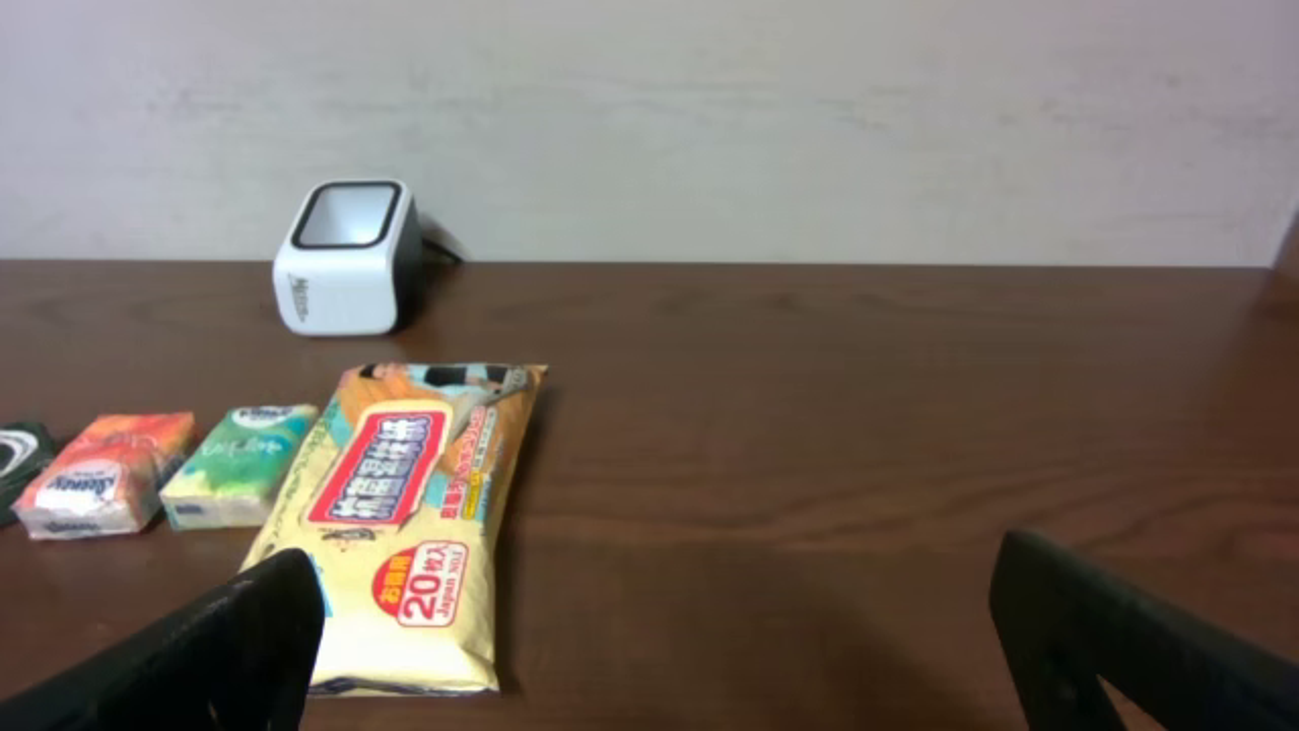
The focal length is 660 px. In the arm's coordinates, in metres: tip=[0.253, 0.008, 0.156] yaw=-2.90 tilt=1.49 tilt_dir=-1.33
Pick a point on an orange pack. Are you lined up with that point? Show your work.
Orange pack: pixel (92, 496)
Going straight down, the gripper lands: below the picture
Offset right in the picture: about -0.266 m
Offset up in the picture: about 0.172 m
Picture right, in the arm's axes = (cos(yaw), sin(yaw)) = (cos(-2.90), sin(-2.90)) = (-0.971, -0.239)
Picture up, in the arm's axes = (-sin(yaw), cos(yaw)) = (0.239, -0.971)
Move = offset right * picture right + offset up * picture up = -0.266 * (-0.971, -0.239) + 0.172 * (0.239, -0.971) = (0.299, -0.103) m
New position = tip + move = (0.253, 0.008) + (0.299, -0.103) = (0.552, -0.095) m
Length of the move = sqrt(0.299^2 + (-0.103)^2) = 0.316 m
Lined up (within 0.02 m)? 0.316 >= 0.02, so no
